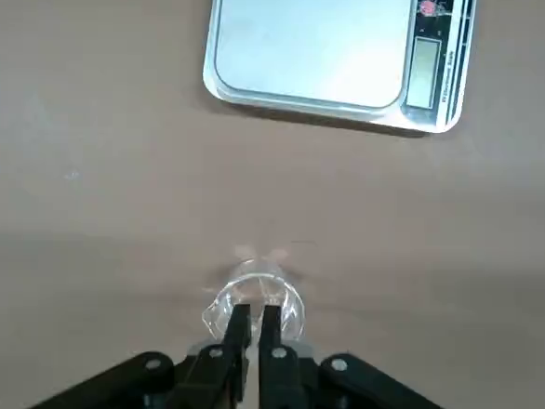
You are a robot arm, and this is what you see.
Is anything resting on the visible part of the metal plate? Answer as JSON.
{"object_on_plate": false}
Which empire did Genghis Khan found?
The Mongol Empire
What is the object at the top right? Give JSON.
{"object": "digital scale"}
Judging from the image, how far is the balance seen at (336, 48) from point (247, 82) in centimetres? Round it. Leave out the unit.
7
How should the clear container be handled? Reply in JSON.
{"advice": "Grip it gently and keep it level, as it may be fragile"}
